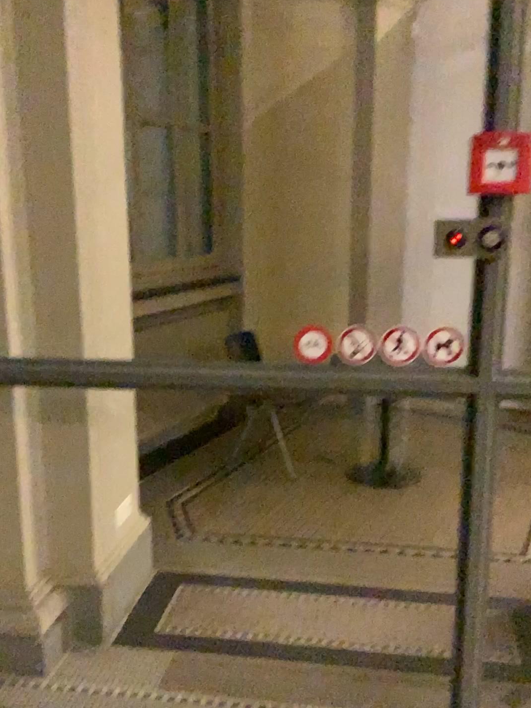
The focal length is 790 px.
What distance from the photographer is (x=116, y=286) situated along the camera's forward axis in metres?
2.87

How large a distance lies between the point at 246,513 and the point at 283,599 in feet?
2.82

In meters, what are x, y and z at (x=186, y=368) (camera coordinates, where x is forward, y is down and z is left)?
(2.13, 0.04, 0.21)

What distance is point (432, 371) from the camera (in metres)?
1.99

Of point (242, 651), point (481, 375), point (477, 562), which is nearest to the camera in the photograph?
point (481, 375)

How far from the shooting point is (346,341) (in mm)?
2004

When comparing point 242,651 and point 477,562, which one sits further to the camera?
point 242,651

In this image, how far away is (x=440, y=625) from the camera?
113 inches

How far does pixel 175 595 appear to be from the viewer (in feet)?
10.7

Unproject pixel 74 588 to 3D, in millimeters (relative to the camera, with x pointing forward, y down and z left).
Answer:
(2898, 871, 709)

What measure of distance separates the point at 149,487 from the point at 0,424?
6.34 feet

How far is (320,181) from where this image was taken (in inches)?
78.0

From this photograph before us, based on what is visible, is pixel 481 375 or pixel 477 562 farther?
pixel 477 562

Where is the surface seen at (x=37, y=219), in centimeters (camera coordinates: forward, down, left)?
(270, -46, 78)

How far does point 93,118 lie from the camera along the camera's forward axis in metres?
2.73

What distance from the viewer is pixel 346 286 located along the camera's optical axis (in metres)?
1.99

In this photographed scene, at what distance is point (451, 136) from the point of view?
1.89m

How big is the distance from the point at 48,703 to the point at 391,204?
1.85 m

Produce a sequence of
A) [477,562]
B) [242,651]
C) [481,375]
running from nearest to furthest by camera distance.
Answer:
[481,375] → [477,562] → [242,651]

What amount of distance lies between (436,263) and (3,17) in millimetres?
1619

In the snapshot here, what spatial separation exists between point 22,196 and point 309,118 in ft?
3.77

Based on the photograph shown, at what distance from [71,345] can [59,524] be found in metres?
0.66
